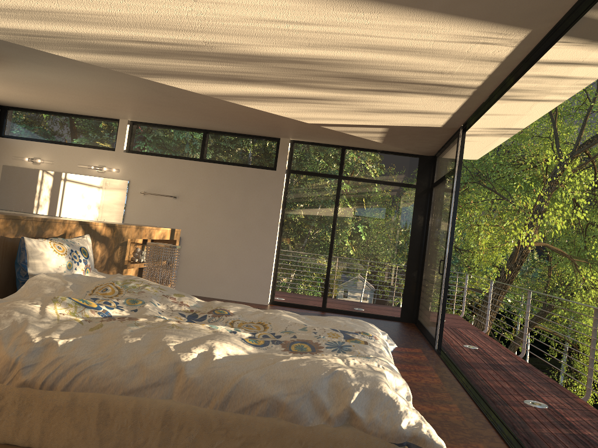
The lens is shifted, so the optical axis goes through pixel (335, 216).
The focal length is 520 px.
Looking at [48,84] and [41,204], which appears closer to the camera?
[48,84]

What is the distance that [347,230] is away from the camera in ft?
25.2

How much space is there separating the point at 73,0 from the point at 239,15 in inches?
32.1

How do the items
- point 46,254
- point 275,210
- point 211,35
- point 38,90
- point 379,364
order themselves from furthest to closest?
point 275,210
point 38,90
point 211,35
point 46,254
point 379,364

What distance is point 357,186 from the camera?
303 inches

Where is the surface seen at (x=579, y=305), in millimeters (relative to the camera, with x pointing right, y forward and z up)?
(5272, 11135, -1924)

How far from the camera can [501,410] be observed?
12.0 feet

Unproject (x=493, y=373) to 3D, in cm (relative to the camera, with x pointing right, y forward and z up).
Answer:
(148, 483, -147)

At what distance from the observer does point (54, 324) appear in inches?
75.9

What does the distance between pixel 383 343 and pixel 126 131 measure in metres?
6.38

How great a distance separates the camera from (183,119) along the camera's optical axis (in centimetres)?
667

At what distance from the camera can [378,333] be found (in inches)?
114

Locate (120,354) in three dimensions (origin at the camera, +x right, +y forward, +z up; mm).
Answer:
(-737, 1768, -473)

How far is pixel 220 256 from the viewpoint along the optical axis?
7608mm

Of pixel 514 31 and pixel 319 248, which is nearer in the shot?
pixel 514 31

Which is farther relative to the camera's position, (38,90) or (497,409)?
(38,90)

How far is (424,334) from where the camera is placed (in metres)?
6.53

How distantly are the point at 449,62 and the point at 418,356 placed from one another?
297 centimetres

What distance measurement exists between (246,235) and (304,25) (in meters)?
4.99

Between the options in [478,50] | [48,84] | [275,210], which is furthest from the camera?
[275,210]

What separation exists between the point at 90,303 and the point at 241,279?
211 inches

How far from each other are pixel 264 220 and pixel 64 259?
4828mm

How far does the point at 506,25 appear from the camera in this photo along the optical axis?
120 inches
